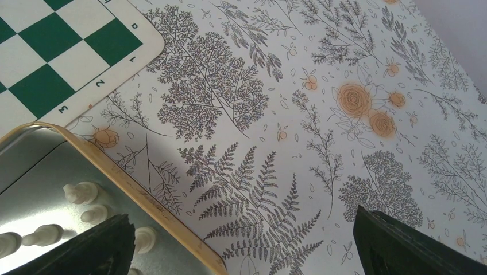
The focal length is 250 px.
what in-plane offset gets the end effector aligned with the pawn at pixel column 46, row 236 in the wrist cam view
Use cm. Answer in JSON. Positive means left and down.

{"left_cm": 15.3, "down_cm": 7.3}

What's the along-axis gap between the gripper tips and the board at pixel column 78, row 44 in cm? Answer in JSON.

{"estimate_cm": 16.5}

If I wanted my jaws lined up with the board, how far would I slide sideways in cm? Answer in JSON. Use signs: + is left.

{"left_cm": 16.0}

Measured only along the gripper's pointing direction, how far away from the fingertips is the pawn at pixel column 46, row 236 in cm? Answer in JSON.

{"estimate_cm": 5.9}

